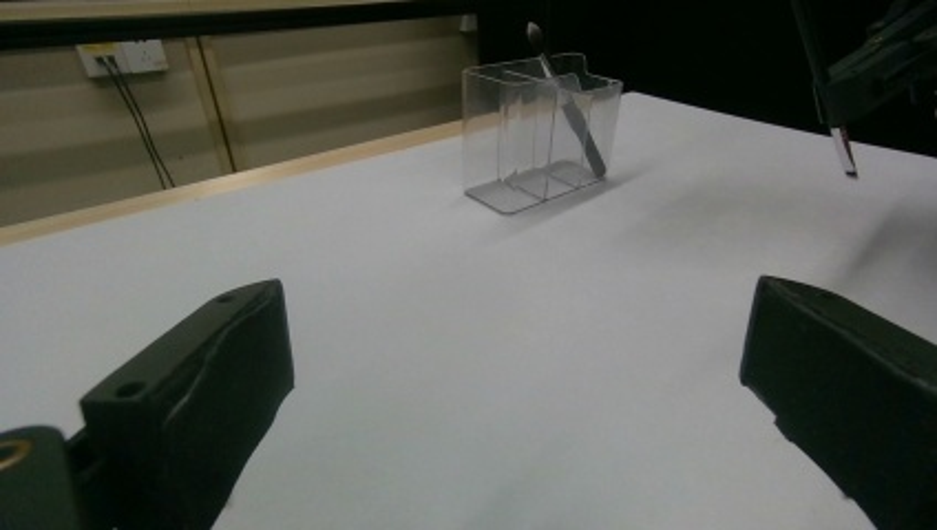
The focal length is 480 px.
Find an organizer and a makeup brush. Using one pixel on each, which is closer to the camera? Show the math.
Organizer: at (538, 115), depth ≈ 34.5 cm
Makeup brush: at (535, 36), depth ≈ 38.8 cm
Depths: 34.5 < 38.8
Answer: organizer
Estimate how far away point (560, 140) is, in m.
0.373
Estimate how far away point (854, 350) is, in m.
0.069
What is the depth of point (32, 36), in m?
0.778
